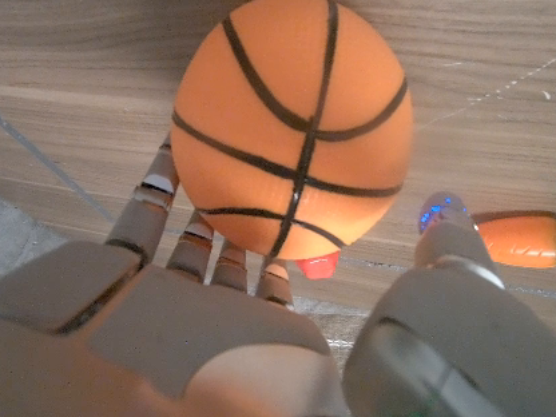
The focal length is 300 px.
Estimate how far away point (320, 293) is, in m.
0.606
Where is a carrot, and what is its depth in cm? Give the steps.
Pixel: (533, 242)
Edges: (541, 217), (541, 267)
Span in pixels = 267 - 217 = 50 px
Actual span ≈ 4.2 cm
Depth = focal length * actual span / span in pixels = 300 * 4.2 / 50 = 25.2 cm
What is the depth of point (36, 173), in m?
0.401
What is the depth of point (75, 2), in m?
0.178
